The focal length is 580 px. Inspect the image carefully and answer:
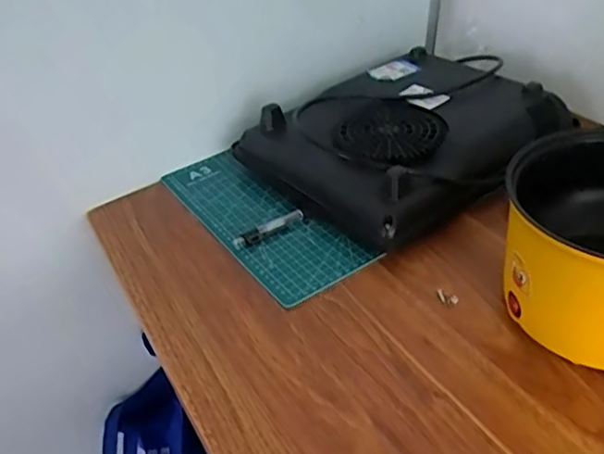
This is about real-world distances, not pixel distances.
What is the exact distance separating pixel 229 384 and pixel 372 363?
0.119 m

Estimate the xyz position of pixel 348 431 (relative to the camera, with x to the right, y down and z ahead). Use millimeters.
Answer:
(35, 152, 434)

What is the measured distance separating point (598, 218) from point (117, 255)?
0.470 m

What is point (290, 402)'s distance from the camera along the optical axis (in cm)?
45.5

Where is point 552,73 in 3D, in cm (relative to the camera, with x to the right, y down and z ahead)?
(34.0, -20.8, 78.9)

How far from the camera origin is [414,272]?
1.807 ft

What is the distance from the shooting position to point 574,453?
1.321 feet

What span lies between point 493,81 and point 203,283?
439 mm

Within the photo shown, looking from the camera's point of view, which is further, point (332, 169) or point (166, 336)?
point (332, 169)

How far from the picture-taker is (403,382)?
464 mm

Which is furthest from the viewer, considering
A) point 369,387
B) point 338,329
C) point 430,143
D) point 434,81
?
point 434,81

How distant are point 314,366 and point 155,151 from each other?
0.350 metres

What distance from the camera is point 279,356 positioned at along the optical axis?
1.635 feet

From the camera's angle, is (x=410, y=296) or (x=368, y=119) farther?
(x=368, y=119)

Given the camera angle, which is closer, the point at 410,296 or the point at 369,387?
the point at 369,387

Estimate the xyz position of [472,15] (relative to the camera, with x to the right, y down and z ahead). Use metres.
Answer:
(0.257, -0.320, 0.879)

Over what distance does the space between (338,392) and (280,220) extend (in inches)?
8.81

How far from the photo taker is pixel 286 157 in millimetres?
703

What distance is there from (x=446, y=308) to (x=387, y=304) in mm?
52

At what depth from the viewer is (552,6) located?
0.806 metres

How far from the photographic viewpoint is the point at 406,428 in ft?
1.408

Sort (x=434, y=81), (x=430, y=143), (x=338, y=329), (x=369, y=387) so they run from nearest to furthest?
1. (x=369, y=387)
2. (x=338, y=329)
3. (x=430, y=143)
4. (x=434, y=81)

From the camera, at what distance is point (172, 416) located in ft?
3.118
